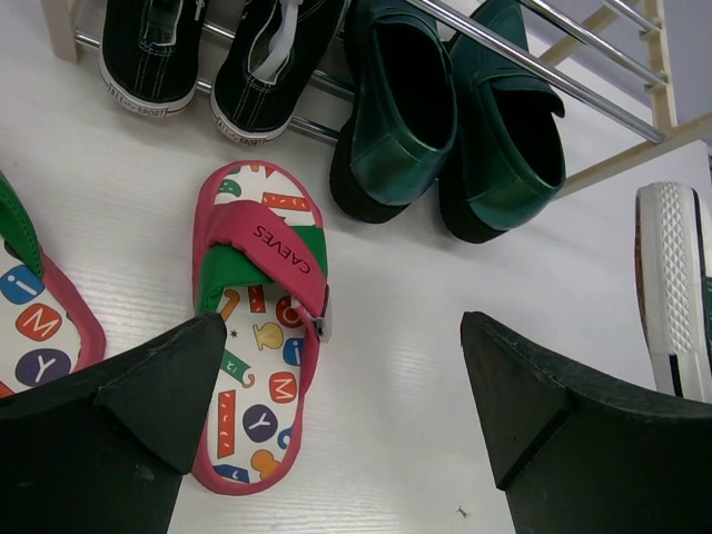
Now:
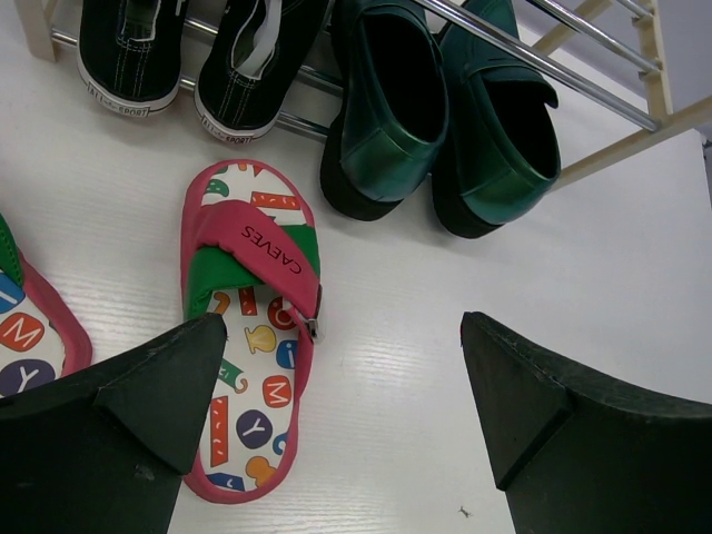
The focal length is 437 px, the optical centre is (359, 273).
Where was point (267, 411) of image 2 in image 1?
[273, 406]
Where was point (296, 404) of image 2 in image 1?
[301, 400]
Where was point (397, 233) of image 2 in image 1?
[404, 236]
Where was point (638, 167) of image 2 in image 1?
[643, 177]
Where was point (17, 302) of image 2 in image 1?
[36, 293]
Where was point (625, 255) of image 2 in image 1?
[628, 263]
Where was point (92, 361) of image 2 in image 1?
[105, 353]
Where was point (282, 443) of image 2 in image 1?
[286, 438]
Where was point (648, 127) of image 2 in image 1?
[652, 139]
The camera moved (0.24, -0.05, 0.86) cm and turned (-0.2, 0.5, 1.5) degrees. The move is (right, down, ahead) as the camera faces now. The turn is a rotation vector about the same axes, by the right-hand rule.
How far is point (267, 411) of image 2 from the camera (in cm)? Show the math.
Same point in image 1: (273, 406)
Lens distortion: small
Without the rotation = (273, 406) rotated by (0.2, -0.5, -1.5) degrees = (273, 407)
Shift in x = 273 - 267 = 6 px, too small to triangulate
Estimated depth ≈ 30.8 cm
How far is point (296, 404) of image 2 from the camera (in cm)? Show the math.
Same point in image 1: (301, 400)
Lens distortion: small
Without the rotation = (301, 400) rotated by (0.2, -0.5, -1.5) degrees = (301, 400)
Shift in x = 301 - 296 = 5 px, too small to triangulate
Estimated depth ≈ 32.2 cm
